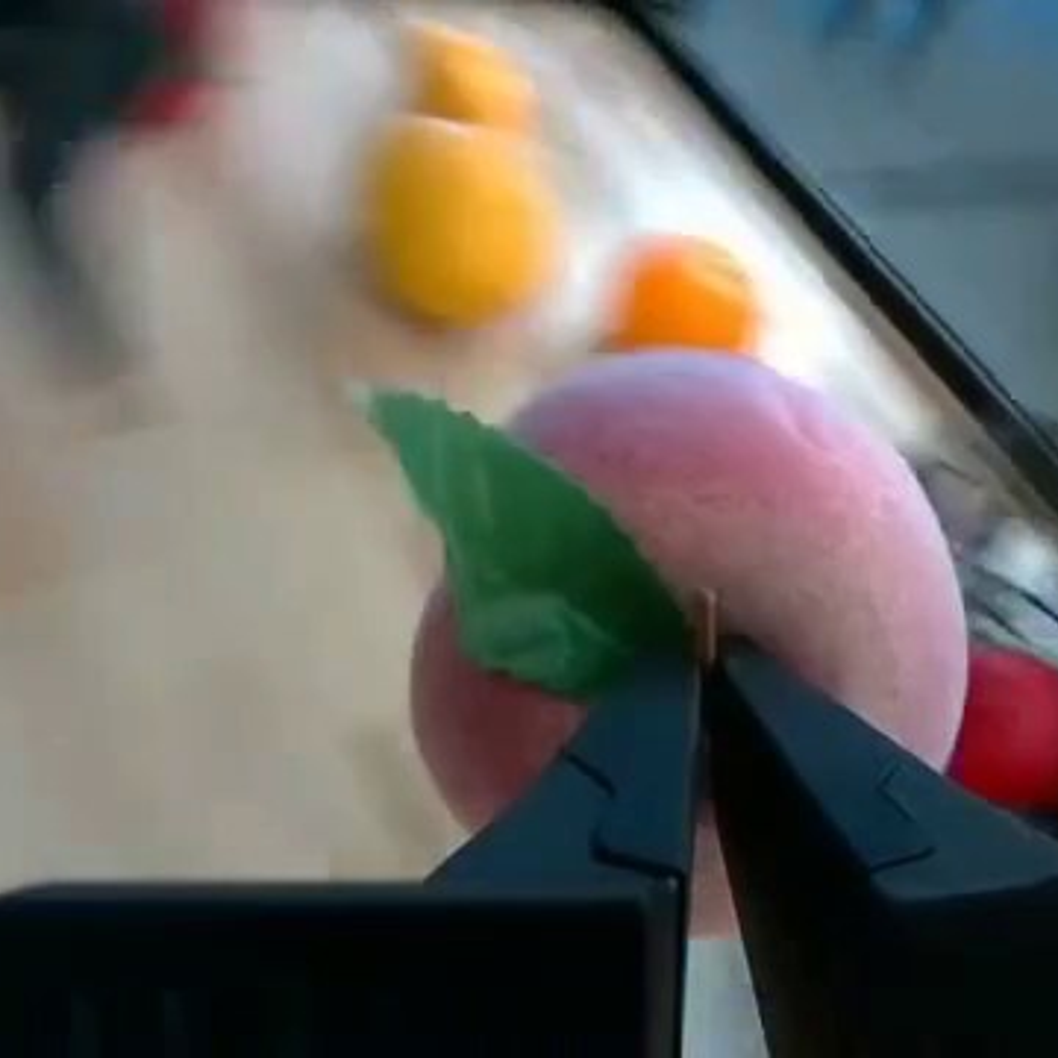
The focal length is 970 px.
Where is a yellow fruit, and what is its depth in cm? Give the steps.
Pixel: (462, 218)
Endpoints: (462, 124), (462, 324)
Apparent size = 324 - 124 = 200 px
Real size ~ 7.9 cm
Distance = focal length * real size / apparent size = 970 * 7.9 / 200 = 38.3 cm
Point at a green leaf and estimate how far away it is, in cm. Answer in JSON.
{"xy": [565, 606], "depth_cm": 10.6}
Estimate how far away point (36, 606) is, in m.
0.28
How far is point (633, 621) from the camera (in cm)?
10.6
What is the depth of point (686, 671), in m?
0.09
